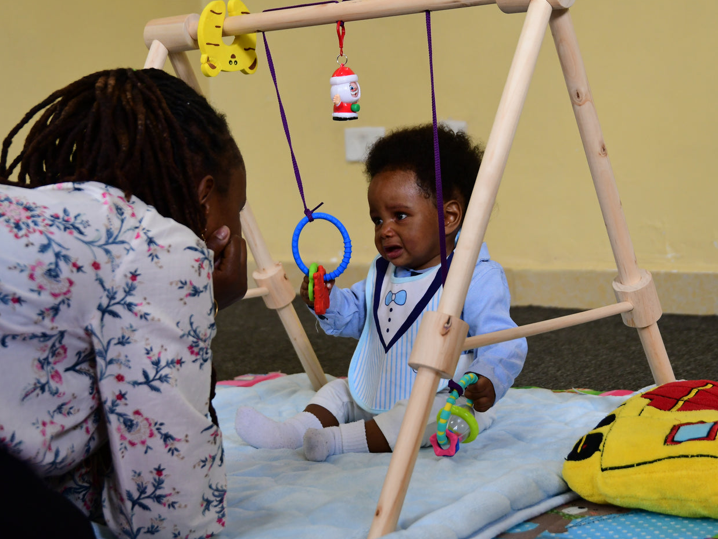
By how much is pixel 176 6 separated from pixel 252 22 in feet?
5.16

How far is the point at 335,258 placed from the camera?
234 centimetres

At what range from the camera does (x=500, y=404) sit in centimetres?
122

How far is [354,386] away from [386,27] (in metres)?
1.32

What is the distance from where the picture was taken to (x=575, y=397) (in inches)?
47.8

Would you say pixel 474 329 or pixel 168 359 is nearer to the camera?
pixel 168 359

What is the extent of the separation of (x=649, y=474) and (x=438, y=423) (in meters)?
0.24

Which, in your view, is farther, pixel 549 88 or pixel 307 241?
pixel 307 241

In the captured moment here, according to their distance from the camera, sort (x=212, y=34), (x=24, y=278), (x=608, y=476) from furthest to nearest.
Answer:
(x=212, y=34)
(x=608, y=476)
(x=24, y=278)

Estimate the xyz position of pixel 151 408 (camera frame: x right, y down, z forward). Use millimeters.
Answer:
(-160, 107, 591)

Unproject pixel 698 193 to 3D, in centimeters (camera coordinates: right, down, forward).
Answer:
(82, -18, 187)

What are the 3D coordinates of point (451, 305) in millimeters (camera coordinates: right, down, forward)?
(86, 34, 722)

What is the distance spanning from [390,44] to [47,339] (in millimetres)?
1759

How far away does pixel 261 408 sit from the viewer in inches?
50.3

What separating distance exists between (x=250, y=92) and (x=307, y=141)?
0.88 ft

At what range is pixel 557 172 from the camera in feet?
6.57

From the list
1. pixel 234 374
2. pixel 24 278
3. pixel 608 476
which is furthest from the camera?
pixel 234 374

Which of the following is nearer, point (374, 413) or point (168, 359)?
point (168, 359)

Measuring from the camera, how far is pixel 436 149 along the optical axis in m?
0.80

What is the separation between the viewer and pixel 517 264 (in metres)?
2.10

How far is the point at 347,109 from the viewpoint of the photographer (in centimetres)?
101

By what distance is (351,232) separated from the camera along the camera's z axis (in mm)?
2283

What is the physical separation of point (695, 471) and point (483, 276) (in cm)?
42
